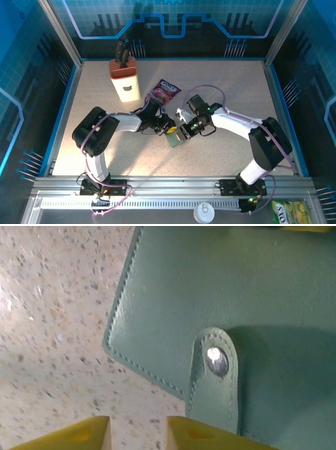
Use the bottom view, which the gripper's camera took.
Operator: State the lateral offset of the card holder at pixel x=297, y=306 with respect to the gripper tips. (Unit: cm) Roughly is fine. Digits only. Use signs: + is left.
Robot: -5
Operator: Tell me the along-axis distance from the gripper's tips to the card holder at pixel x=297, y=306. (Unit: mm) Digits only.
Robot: 41
